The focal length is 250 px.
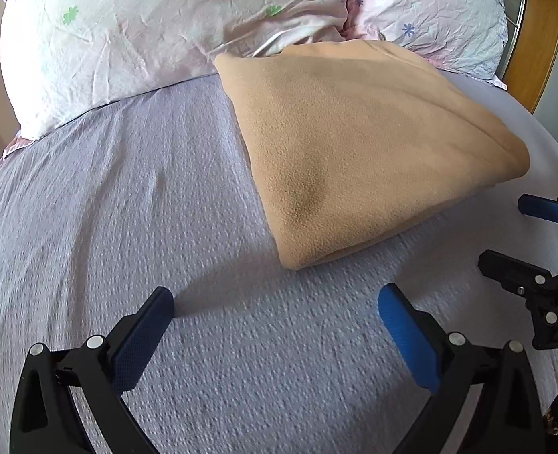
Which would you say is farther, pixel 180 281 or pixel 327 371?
pixel 180 281

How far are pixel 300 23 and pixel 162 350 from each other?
1.149 ft

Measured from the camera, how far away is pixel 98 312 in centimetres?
10.4

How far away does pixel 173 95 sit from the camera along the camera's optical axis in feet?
0.750

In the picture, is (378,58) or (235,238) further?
(378,58)

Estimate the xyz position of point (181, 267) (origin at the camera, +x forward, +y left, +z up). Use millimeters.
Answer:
(121, 51, -22)

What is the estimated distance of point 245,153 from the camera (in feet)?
0.558

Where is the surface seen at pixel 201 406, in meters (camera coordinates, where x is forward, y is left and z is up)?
(0.085, 0.034, -0.080)

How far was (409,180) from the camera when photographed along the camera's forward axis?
11.0 centimetres

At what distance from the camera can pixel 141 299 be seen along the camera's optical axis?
0.111 metres

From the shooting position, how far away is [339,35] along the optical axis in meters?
0.265

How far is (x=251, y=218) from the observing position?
0.139 metres

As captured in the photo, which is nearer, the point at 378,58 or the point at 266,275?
the point at 266,275

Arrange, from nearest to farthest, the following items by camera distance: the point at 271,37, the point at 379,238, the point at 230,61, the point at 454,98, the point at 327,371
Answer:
1. the point at 327,371
2. the point at 379,238
3. the point at 454,98
4. the point at 230,61
5. the point at 271,37

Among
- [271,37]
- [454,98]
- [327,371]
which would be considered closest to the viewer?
[327,371]

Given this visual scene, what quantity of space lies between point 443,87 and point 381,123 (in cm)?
10.3

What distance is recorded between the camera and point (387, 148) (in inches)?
4.55

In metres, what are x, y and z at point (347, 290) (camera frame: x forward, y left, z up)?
(0.116, -0.034, -0.031)

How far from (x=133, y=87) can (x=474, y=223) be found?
36.0 centimetres

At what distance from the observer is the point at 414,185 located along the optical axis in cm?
10.9

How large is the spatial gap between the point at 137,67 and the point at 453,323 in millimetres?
352

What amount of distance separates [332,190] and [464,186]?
0.257 ft

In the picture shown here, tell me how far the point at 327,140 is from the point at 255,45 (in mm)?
222
